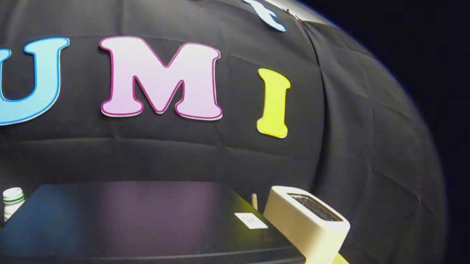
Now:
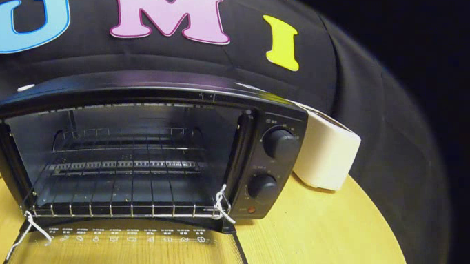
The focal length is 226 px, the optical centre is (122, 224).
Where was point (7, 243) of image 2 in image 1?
out of view
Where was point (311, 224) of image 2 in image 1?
out of view
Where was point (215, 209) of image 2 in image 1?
out of view
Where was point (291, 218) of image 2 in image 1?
out of view
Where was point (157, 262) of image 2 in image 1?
out of view
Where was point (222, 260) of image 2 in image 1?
out of view
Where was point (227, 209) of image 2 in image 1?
out of view
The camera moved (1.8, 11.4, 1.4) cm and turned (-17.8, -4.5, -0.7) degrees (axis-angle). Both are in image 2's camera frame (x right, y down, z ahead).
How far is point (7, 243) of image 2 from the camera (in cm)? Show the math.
Match in image 1: out of view, so can't triangulate
Depth by eye: about 28.2 cm
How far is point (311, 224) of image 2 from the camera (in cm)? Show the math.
Match in image 1: out of view, so can't triangulate
Depth by eye: about 27.2 cm
